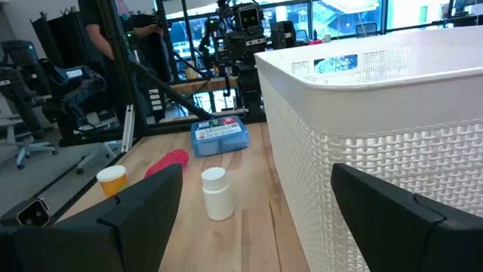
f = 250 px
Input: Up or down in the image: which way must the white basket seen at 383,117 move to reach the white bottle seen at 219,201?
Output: down
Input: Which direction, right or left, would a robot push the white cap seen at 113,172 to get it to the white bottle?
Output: right
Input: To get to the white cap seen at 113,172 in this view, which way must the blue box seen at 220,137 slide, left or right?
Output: left
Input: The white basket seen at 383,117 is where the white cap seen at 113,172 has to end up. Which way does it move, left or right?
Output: right
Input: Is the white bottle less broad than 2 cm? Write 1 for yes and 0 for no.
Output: 0
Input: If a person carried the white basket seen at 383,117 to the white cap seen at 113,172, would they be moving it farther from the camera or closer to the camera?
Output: farther
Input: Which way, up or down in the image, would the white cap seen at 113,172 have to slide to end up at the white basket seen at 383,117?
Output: up
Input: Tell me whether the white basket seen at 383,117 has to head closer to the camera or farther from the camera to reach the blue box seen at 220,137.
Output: farther
